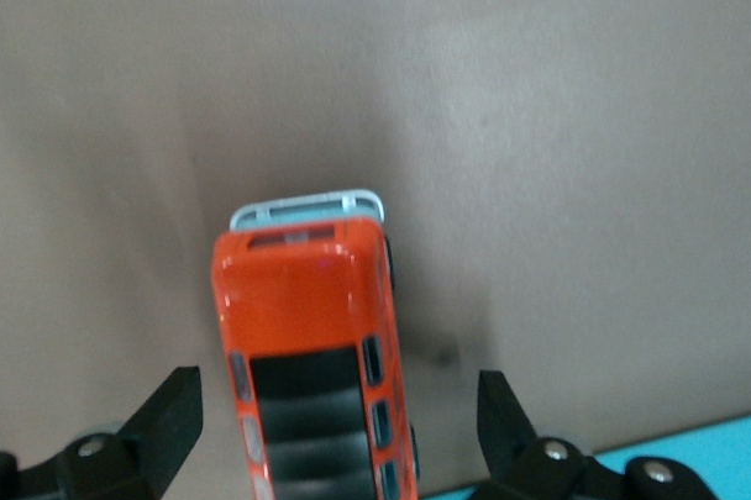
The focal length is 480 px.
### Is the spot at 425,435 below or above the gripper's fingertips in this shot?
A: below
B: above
A

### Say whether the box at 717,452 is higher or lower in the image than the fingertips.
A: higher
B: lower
B

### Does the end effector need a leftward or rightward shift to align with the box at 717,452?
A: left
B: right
B

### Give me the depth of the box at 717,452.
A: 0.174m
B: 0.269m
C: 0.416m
A

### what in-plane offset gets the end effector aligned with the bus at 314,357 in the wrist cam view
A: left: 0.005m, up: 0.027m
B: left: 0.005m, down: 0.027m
A

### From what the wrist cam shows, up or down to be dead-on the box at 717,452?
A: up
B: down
B

